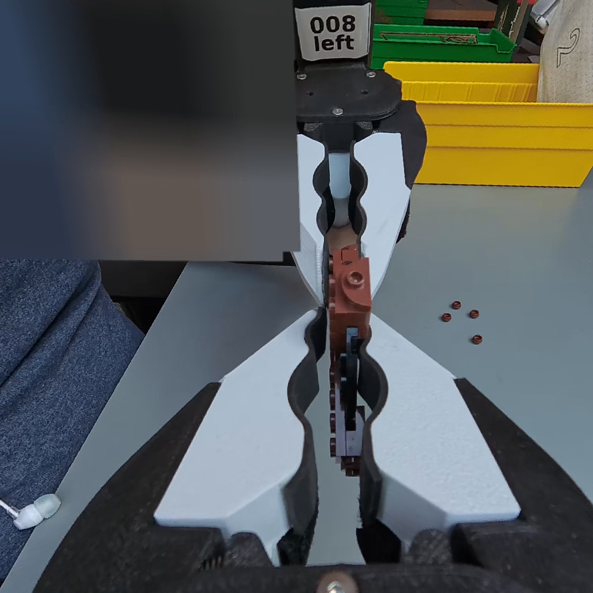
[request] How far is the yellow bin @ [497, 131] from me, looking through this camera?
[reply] 44.3 centimetres.
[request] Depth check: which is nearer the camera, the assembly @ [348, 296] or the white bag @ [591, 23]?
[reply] The assembly.
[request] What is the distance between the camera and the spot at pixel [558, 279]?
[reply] 33.5 centimetres.
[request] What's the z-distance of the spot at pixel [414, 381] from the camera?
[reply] 8.9 centimetres.
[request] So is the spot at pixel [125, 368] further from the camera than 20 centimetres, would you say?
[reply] Yep.
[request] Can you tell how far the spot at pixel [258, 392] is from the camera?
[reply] 9.1 centimetres.
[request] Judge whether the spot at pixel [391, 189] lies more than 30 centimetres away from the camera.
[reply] Nope.
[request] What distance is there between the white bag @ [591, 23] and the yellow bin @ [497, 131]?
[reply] 16.8 centimetres.
